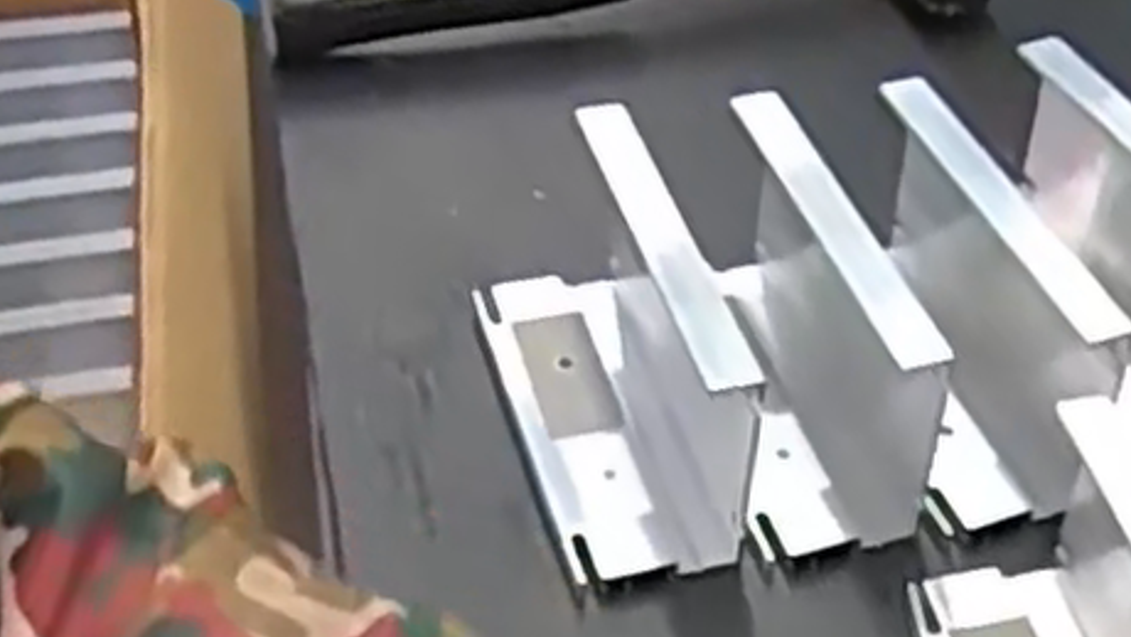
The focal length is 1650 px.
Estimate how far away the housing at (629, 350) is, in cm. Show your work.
Endpoints: (575, 111), (738, 560)
True span: about 14.6 cm
Apparent span = sqrt((738 - 575)^2 + (560 - 111)^2) = 478 px
Distance = focal length * true span / apparent span = 1650 * 14.6 / 478 = 50.4 cm
